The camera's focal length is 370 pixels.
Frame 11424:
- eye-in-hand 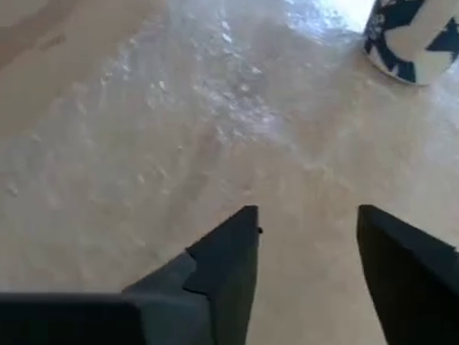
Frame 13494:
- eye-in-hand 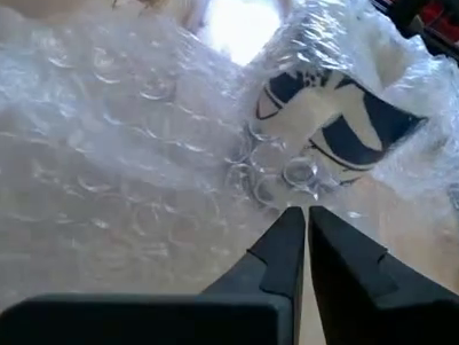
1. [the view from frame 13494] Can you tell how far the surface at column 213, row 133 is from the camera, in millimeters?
257 mm
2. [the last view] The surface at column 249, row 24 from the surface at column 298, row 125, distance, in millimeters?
232 mm
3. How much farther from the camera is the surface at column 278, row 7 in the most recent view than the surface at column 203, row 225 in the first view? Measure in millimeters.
281 mm
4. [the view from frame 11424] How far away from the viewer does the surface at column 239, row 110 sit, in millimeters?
201 mm
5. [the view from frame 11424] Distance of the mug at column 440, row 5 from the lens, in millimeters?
202 mm
